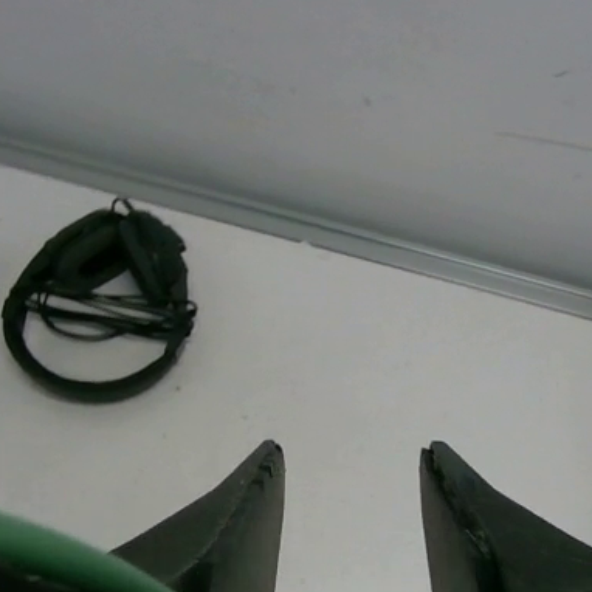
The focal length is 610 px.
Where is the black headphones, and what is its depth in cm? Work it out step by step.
Location: (109, 245)
Endpoints: (34, 379), (177, 236)
Size in the image = sqrt((177 - 34)^2 + (379 - 236)^2) = 202 px
Physical size: about 18.2 cm
Depth = focal length * physical size / size in the image = 610 * 18.2 / 202 = 55.0 cm
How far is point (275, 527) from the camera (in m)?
0.13
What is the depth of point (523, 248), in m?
0.69
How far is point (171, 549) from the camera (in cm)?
8.2
